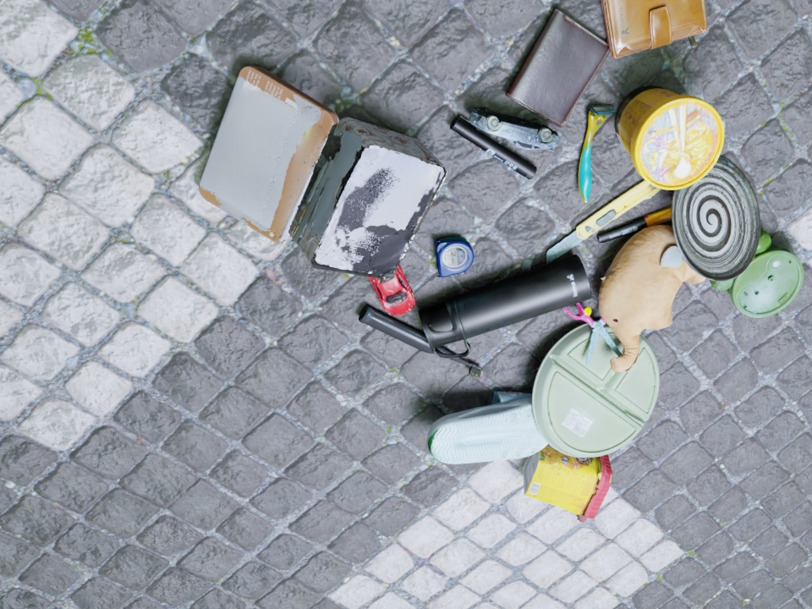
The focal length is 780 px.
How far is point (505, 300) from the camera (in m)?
1.085
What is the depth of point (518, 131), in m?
0.976
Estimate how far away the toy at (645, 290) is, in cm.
114.3
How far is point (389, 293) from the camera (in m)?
1.063
